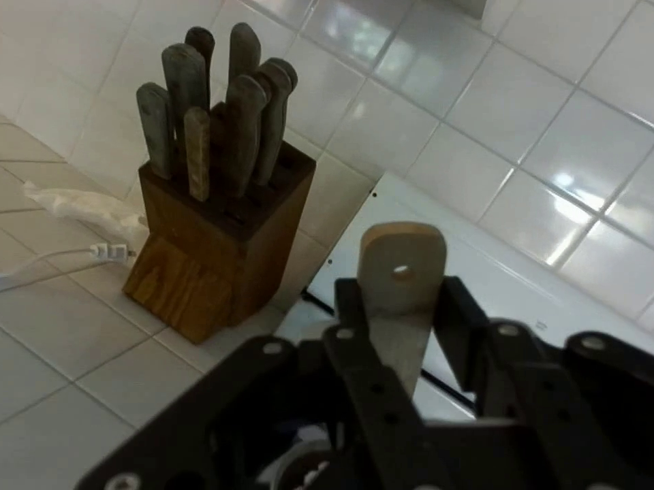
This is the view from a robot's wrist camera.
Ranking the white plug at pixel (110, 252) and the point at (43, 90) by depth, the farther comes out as the point at (43, 90).
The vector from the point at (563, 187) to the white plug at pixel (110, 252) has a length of 535 mm.
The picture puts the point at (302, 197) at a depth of 487 mm.
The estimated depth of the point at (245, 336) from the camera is 578 mm.
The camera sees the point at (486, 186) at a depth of 634 mm.
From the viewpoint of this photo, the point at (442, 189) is 644 mm away.
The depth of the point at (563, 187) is 618 mm.
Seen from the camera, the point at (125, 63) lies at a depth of 693 mm.
